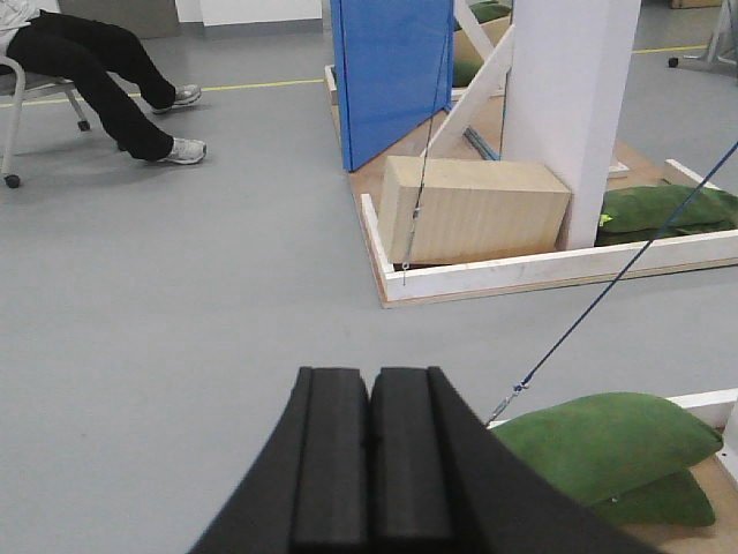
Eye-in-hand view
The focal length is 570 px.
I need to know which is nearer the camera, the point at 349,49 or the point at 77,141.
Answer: the point at 349,49
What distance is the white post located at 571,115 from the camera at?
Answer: 1.53m
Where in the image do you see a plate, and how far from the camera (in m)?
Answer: not in view
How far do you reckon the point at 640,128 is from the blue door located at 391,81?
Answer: 1.25m
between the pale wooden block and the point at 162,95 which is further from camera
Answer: the point at 162,95
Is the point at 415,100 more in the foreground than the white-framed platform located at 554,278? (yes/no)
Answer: no
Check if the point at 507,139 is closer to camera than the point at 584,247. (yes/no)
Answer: no
